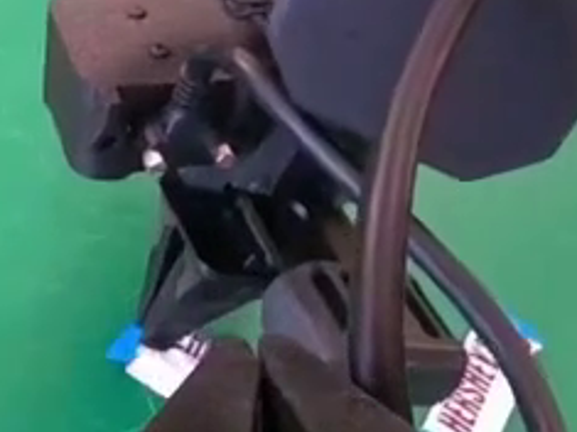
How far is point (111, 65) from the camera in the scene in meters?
0.199

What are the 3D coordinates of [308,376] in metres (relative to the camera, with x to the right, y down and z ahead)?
(0.002, 0.018, 0.091)

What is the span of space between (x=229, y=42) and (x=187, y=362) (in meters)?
0.145

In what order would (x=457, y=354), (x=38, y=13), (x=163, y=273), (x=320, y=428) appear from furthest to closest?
(x=38, y=13) → (x=163, y=273) → (x=457, y=354) → (x=320, y=428)

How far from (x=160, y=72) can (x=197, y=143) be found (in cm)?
2.2

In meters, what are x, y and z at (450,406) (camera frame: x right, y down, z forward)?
(0.066, 0.079, 0.337)

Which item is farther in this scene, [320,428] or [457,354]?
[457,354]

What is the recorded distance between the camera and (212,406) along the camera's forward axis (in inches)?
3.18

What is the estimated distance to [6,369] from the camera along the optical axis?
284 millimetres

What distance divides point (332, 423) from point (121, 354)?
0.238 m

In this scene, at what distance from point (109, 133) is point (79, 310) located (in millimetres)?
131

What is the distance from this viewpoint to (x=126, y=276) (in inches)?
12.79

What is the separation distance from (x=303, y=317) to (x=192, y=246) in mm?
58

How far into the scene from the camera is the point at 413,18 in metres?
0.148

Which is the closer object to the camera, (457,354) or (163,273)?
(457,354)

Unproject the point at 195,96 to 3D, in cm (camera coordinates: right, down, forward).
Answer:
(-2.4, -3.0, 20.2)

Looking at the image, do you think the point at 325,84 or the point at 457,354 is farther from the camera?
the point at 457,354

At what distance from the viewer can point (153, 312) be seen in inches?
11.34

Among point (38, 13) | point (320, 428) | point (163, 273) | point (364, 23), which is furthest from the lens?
point (38, 13)

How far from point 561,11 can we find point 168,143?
10.1 centimetres

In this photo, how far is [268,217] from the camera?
0.237 meters

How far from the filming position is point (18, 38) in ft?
1.257

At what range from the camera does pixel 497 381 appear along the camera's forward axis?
351 millimetres
